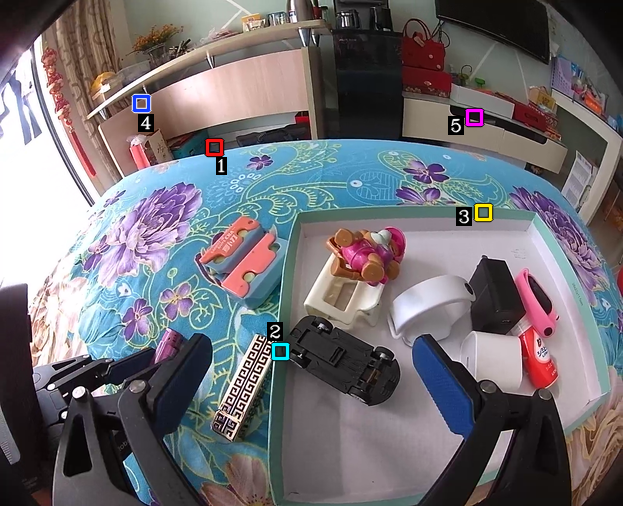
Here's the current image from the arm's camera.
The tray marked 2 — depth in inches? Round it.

6

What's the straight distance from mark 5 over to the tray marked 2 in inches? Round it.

58

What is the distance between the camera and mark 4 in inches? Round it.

41

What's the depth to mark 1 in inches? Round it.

60

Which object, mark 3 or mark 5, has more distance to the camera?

mark 5

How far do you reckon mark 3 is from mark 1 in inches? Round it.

71

